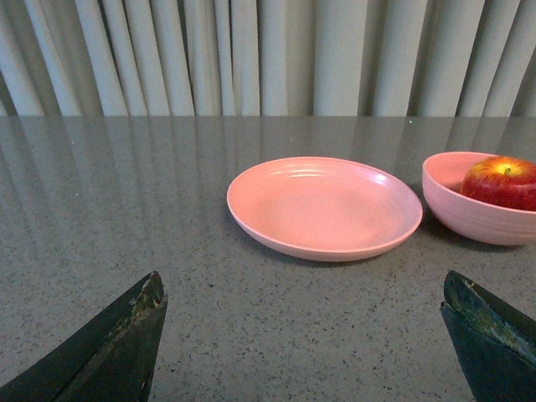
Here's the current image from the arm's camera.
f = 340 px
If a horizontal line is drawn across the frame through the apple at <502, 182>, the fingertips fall below it.
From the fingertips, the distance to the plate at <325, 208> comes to 26.6 centimeters.
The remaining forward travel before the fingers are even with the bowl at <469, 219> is 15.9 centimeters.
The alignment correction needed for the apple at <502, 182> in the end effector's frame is 20.3 centimeters to the right and 6.2 centimeters down.
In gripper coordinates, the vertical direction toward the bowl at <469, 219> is down.
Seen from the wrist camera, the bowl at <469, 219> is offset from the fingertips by 16.1 centimeters to the right.
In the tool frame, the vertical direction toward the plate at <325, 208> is down.
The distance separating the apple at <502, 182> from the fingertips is 28.6 centimeters.
